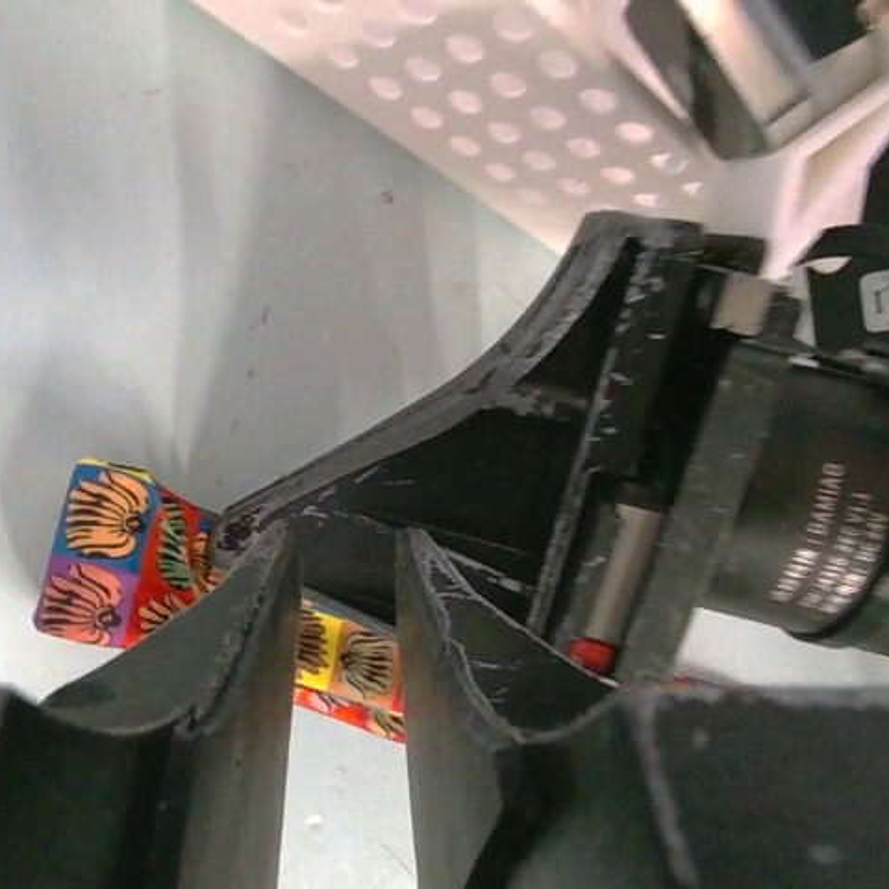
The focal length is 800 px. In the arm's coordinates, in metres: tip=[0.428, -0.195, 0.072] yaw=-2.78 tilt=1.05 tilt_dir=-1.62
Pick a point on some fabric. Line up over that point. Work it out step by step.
Fabric: at (132, 569)
Spot straight below the gripper: (194, 522)
Error right in the picture ≈ -0.026 m
Error up in the picture ≈ -0.007 m
Picture right, in the arm's axes = (cos(yaw), sin(yaw)) = (cos(-2.78), sin(-2.78)) = (-0.935, -0.354)
Picture up, in the arm's axes = (-sin(yaw), cos(yaw)) = (0.354, -0.935)
Move = error right × picture right + error up × picture up = -0.026 × (-0.935, -0.354) + (-0.007) × (0.354, -0.935) = (0.022, 0.016) m
New position = tip + move = (0.428, -0.195) + (0.022, 0.016) = (0.450, -0.179) m
Distance to move = √(0.022² + 0.016²) = 0.027 m
Lined up before the move (within 0.02 m)? 0.027 ≥ 0.02, so no
